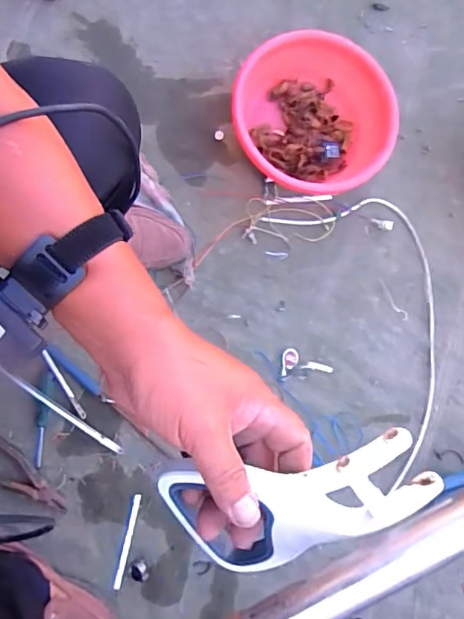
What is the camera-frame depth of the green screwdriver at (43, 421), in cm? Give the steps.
Edges: (48, 372), (35, 468)
Physical size across the line of sight ≈ 15.2 cm
Apparent size = √((48 − 35)² + (468 − 372)²) = 97 px
Focal length ≈ 510 px
Distance = focal length × physical size ÷ apparent size = 510 × 15.2 ÷ 97 = 79.9 cm
